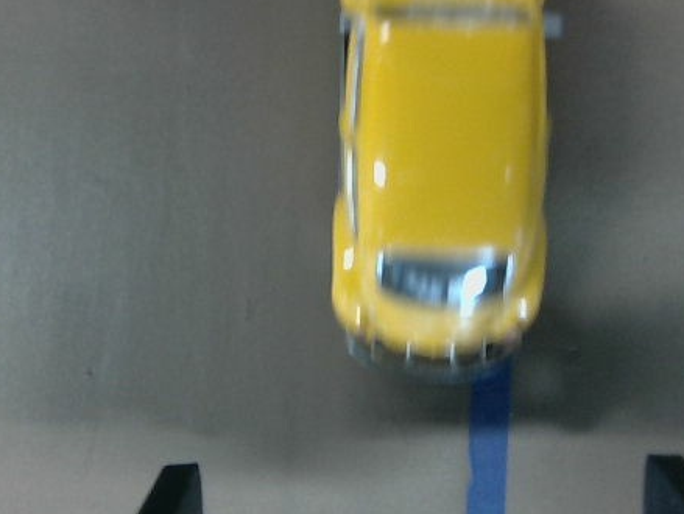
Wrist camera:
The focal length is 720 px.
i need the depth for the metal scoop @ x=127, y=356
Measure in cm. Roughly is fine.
Not in view.
what depth is the car @ x=444, y=144 at
Measure in cm. Roughly is fine.
14
